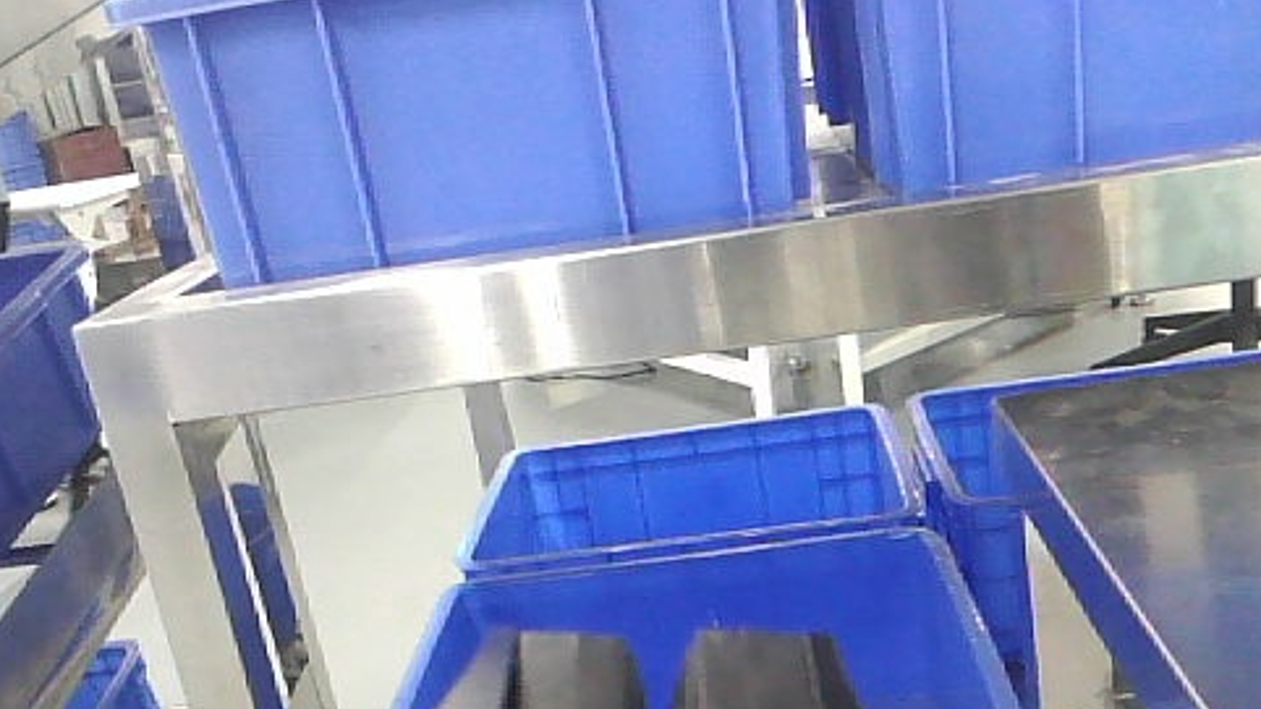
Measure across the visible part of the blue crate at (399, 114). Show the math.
Physical size ~ 31.6 cm
Edge pixels: (187, 151), (793, 48)
Size in pixels = sqrt((793 - 187)**2 + (151 - 48)**2) = 615 px
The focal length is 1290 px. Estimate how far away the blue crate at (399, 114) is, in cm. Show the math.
Distance = focal length * physical size / size in pixels = 1290 * 31.6 / 615 = 66.3 cm
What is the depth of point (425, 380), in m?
0.66
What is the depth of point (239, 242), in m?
0.69
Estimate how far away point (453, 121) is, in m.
0.66
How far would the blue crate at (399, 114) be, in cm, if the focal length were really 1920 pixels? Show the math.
Distance = focal length * physical size / size in pixels = 1920 * 31.6 / 615 = 98.7 cm
